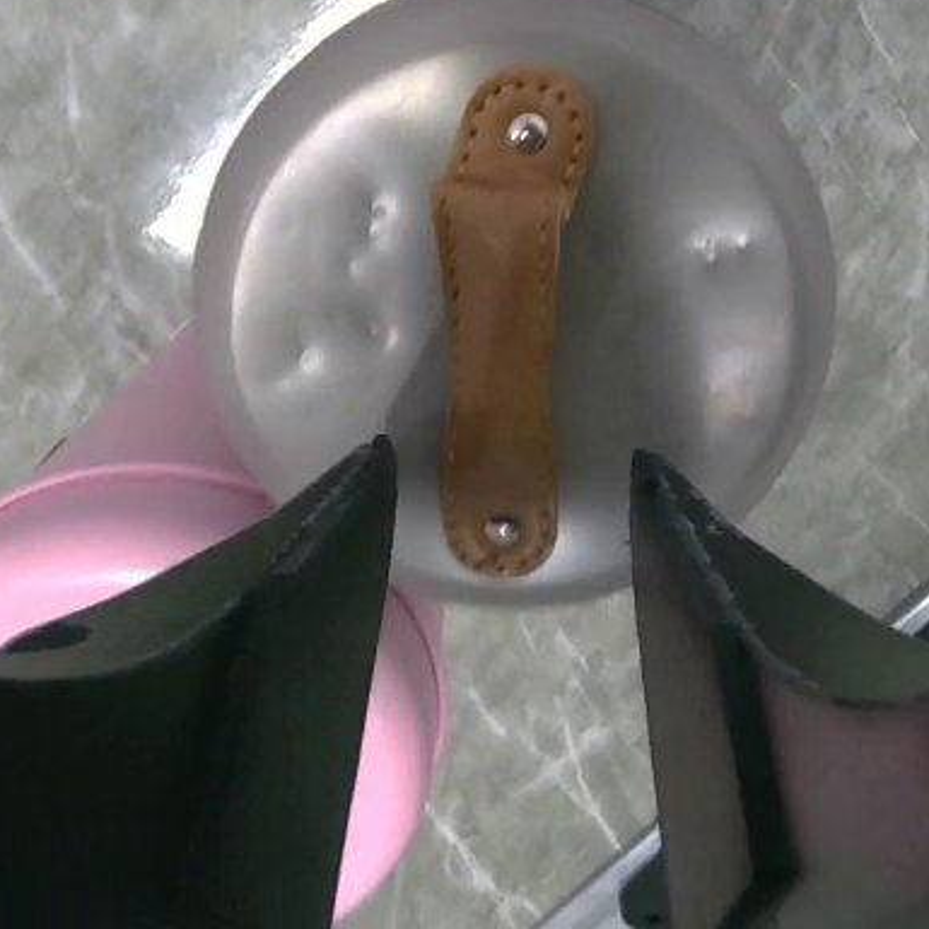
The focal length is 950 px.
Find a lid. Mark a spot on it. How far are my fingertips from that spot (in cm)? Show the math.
Where the fingertips would meet: pixel (511, 468), depth ≈ 14.9 cm
Lid: pixel (693, 276), depth ≈ 14.6 cm
Ahead = object depth − fingertip depth = 14.6 − 14.9 = -0.3 cm
Right of the fingertips ≈ 2.8 cm
Down from the fingertips ≈ -3.0 cm
Total distance = √(ahead² + right² + down²) = √((-0.3)² + 2.8² + (-3.0)²) = 4.1 cm
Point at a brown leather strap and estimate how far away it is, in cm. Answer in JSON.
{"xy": [500, 199], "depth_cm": 13.1}
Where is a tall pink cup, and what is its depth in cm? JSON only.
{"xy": [148, 483], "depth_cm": 17.4}
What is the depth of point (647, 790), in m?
0.389
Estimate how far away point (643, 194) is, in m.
0.142
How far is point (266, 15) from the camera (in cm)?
28.4
